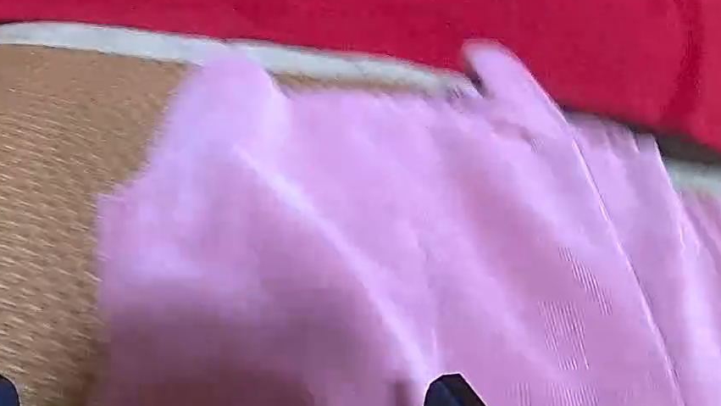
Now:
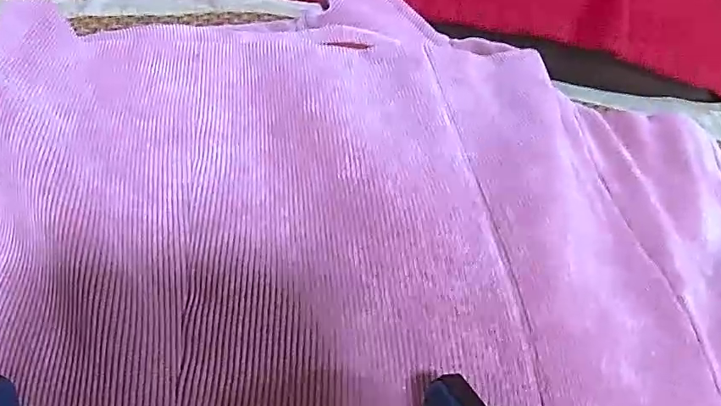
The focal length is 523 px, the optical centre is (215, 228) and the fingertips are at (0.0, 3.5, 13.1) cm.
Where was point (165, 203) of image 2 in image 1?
[377, 265]
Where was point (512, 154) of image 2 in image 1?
[655, 244]
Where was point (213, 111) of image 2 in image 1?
[415, 185]
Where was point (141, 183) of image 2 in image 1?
[355, 246]
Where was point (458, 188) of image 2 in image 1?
[622, 276]
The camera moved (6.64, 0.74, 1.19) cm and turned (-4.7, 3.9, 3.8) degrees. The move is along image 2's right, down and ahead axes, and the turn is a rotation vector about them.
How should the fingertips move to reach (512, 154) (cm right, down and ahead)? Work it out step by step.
Match in image 1: (655, 244)
Lens distortion: too large to triangulate
Depth: about 17.6 cm
Right of the camera: about 11.4 cm
Down from the camera: about -2.9 cm
Offset = (right, down, depth) - fingertips = (11.4, -2.9, 17.6) - (0.0, 3.5, 13.1) = (11.4, -6.4, 4.5) cm
Between the fingers? no
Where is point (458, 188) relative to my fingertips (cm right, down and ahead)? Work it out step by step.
Match in image 1: (622, 276)
Lens distortion: too large to triangulate
Depth: about 16.8 cm
Right of the camera: about 8.5 cm
Down from the camera: about -1.4 cm
Offset = (right, down, depth) - fingertips = (8.5, -1.4, 16.8) - (0.0, 3.5, 13.1) = (8.5, -4.9, 3.7) cm
Between the fingers? no
